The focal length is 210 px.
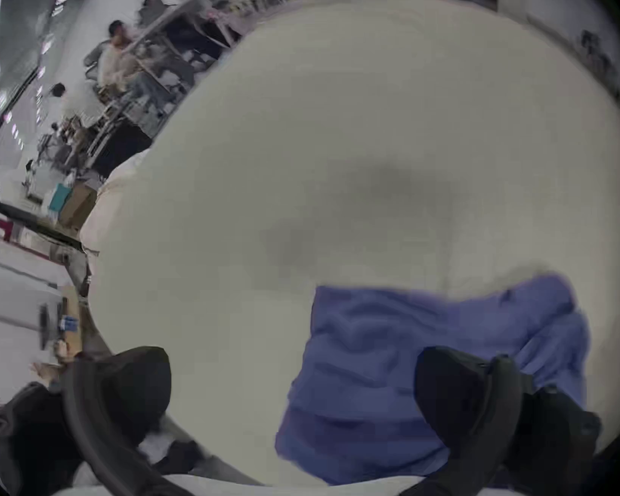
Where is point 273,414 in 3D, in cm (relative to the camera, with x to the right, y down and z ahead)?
(-3.0, 15.5, 15.9)

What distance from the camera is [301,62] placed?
0.989ft

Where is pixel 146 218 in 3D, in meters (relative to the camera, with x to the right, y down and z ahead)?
(-0.280, -0.049, 0.296)

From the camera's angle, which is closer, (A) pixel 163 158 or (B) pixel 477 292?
(B) pixel 477 292

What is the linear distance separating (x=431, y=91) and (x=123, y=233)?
570 millimetres

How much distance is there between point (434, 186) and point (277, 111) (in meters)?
0.235

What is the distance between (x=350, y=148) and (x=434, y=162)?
9.3 cm

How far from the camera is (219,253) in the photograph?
0.227 meters

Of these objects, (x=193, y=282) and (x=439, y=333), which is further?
(x=193, y=282)

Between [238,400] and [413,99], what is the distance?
399mm

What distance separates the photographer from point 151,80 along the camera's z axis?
44.65 inches

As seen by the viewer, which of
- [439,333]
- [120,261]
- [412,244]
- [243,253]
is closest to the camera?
[439,333]

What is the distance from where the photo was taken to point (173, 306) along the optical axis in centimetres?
22.6

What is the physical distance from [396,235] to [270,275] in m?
0.122

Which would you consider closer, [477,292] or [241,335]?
[477,292]

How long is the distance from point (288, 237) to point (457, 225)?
16.1cm

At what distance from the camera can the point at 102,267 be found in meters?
0.314

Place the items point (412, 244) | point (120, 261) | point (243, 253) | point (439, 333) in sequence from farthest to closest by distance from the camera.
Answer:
1. point (120, 261)
2. point (243, 253)
3. point (412, 244)
4. point (439, 333)

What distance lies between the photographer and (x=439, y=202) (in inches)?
6.95

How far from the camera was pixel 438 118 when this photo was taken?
0.198 m

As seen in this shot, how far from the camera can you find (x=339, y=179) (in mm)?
211

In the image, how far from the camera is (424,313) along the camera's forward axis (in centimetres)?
15.3

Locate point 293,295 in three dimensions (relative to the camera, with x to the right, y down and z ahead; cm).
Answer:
(-1.4, 4.2, 19.0)
